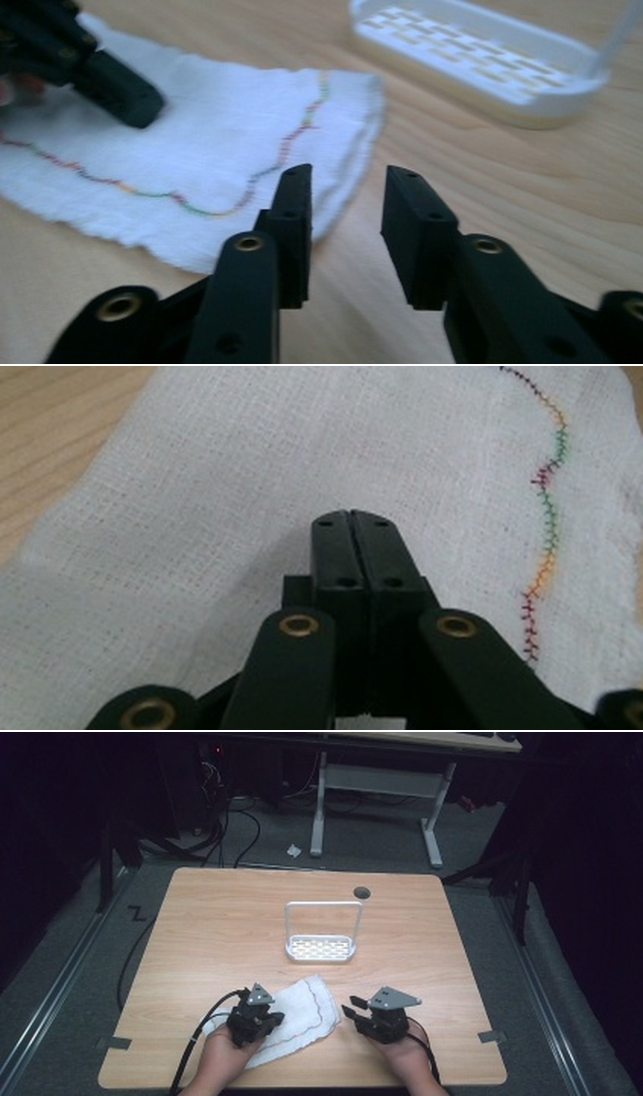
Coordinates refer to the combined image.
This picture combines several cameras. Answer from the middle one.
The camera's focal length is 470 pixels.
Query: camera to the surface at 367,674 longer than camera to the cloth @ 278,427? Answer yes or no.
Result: no
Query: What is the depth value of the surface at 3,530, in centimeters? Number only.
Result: 11
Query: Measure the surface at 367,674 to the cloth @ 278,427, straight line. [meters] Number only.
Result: 0.08
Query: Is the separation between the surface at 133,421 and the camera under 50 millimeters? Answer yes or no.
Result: no
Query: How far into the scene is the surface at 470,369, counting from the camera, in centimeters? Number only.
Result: 16
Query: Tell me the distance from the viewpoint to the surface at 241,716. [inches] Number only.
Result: 2
